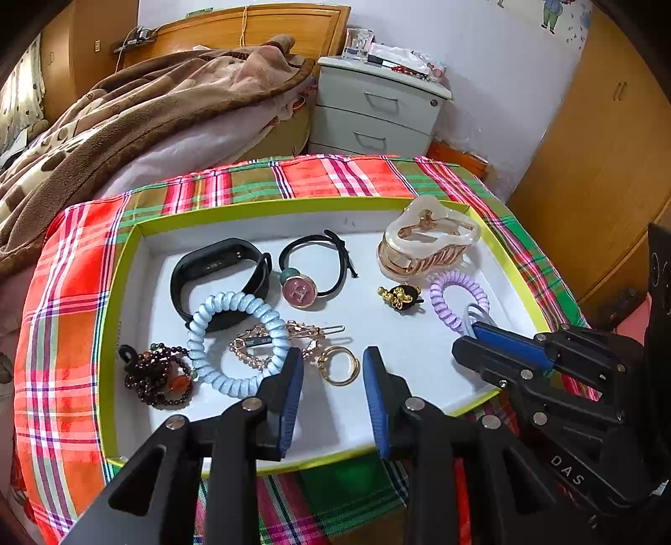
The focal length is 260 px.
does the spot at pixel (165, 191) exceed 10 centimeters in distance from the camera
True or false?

true

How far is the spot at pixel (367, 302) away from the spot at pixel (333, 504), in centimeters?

12.3

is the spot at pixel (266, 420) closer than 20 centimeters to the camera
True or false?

true

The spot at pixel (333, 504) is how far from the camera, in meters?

0.096

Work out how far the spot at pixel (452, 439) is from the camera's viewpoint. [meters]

0.064

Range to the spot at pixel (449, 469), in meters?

0.048

